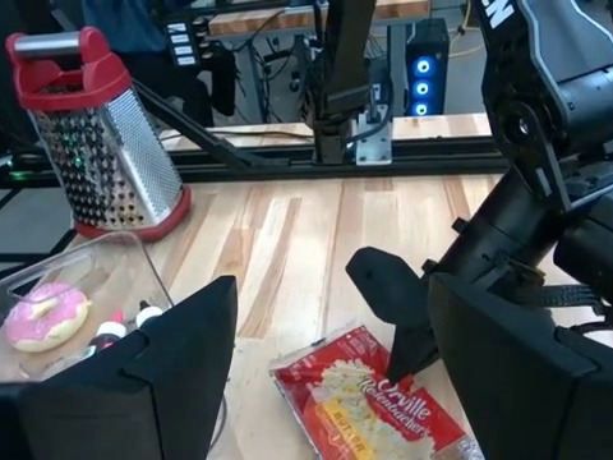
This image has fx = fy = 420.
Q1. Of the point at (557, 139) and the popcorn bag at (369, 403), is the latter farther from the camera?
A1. Yes.

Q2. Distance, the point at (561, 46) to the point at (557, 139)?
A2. Roughly 5.2 centimetres.

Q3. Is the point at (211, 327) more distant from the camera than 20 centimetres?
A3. No.

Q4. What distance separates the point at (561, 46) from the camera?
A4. Roughly 23.1 centimetres.

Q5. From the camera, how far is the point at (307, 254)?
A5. Roughly 49.9 centimetres.

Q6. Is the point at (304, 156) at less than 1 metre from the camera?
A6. Yes.

